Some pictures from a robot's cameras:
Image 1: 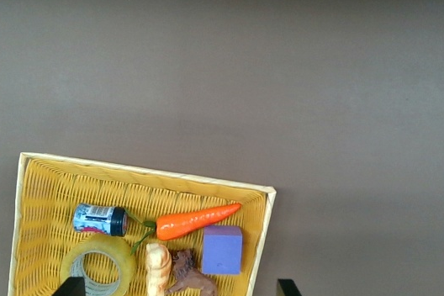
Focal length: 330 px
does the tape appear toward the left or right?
left
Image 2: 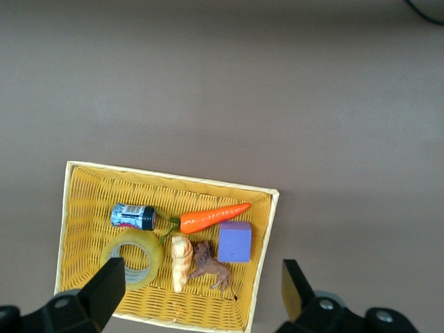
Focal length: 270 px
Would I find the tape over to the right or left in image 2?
left
